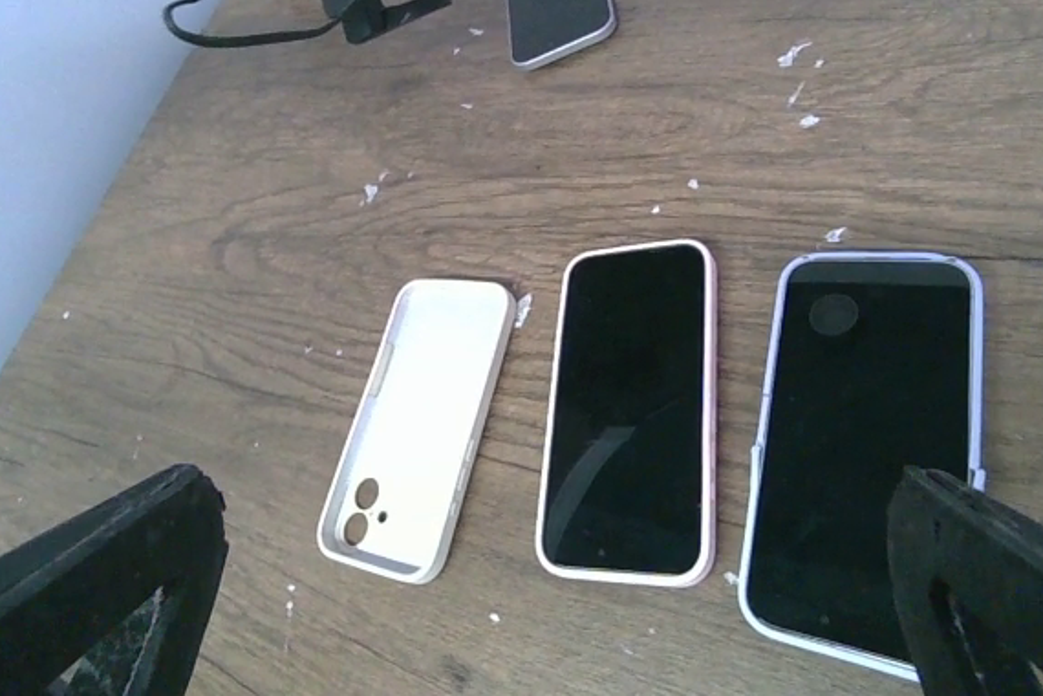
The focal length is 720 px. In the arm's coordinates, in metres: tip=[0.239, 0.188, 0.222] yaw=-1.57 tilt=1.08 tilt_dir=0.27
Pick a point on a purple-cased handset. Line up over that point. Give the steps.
Purple-cased handset: at (862, 449)
Going straight down, the gripper lands at: (815, 639)
Error right in the picture ≈ 0.029 m
Error up in the picture ≈ 0.061 m
Picture right, in the arm's axes = (cos(yaw), sin(yaw)) = (cos(-1.57), sin(-1.57)) = (0.001, -1.000)
Picture up, in the arm's axes = (-sin(yaw), cos(yaw)) = (1.000, 0.001)
Move = error right * picture right + error up * picture up = 0.029 * (0.001, -1.000) + 0.061 * (1.000, 0.001) = (0.061, -0.029) m
New position = tip + move = (0.239, 0.188) + (0.061, -0.029) = (0.300, 0.159) m
Distance to move = sqrt(0.061^2 + (-0.029)^2) = 0.068 m
Already lined up (within 0.02 m)? 0.068 >= 0.02, so no
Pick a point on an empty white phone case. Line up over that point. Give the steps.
Empty white phone case: at (421, 427)
Going straight down, the gripper lands at: (815, 639)
Error right in the picture ≈ -0.177 m
Error up in the picture ≈ 0.103 m
Picture right, in the arm's axes = (cos(yaw), sin(yaw)) = (cos(-1.57), sin(-1.57)) = (0.001, -1.000)
Picture up, in the arm's axes = (-sin(yaw), cos(yaw)) = (1.000, 0.001)
Move = error right * picture right + error up * picture up = -0.177 * (0.001, -1.000) + 0.103 * (1.000, 0.001) = (0.103, 0.177) m
New position = tip + move = (0.239, 0.188) + (0.103, 0.177) = (0.342, 0.365) m
Distance to move = sqrt(0.103^2 + 0.177^2) = 0.205 m
Already lined up (within 0.02 m)? 0.205 >= 0.02, so no
